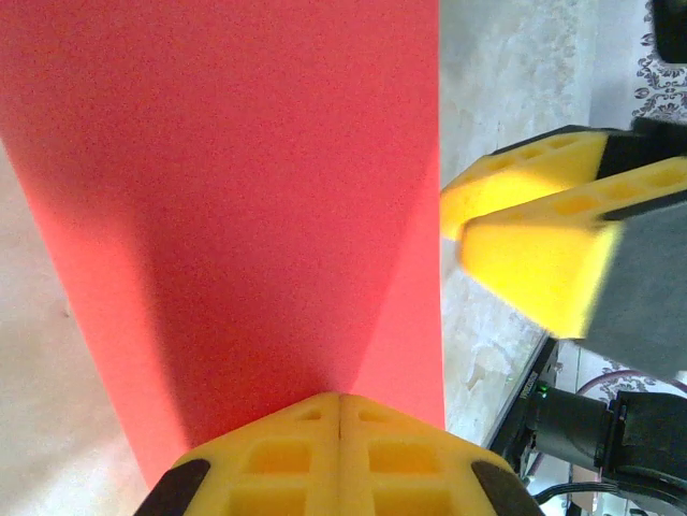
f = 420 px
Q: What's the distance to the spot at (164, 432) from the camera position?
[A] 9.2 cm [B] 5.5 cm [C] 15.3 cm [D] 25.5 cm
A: A
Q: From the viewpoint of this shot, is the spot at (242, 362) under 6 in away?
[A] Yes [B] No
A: A
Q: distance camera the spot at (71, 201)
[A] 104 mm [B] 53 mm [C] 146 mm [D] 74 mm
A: D
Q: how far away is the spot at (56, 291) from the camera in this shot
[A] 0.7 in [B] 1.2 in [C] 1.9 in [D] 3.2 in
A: D
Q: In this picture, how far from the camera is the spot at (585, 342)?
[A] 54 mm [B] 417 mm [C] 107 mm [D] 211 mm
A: C
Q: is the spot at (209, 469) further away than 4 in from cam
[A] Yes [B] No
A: B
